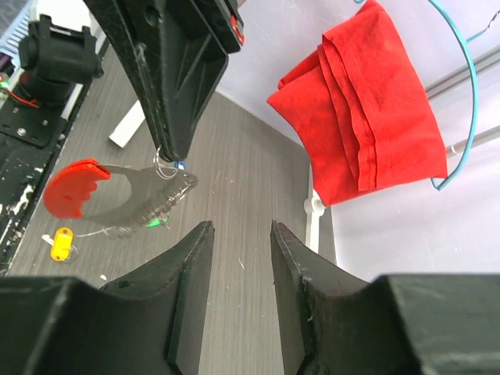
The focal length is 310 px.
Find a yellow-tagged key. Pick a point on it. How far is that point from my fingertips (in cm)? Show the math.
Where the fingertips would meet: at (241, 227), depth ≈ 14.9 cm
Yellow-tagged key: at (61, 248), depth ≈ 42.4 cm
Ahead = object depth − fingertip depth = 42.4 − 14.9 = 27.5 cm
Right of the fingertips ≈ -25.5 cm
Down from the fingertips ≈ 6.2 cm
Straight-line distance = √(ahead² + right² + down²) = √(27.5² + (-25.5)² + 6.2²) = 38.0 cm
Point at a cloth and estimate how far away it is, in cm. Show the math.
Position in the image: (353, 101)
Opposite edges: (321, 43), (388, 186)
Span in the image = √((388 − 321)² + (186 − 43)²) = 158 px
True span ≈ 29.5 cm
Depth = focal length × true span / span in the image = 310 × 29.5 / 158 = 57.9 cm
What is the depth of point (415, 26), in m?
0.67
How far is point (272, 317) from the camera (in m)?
0.63
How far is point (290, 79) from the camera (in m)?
0.66
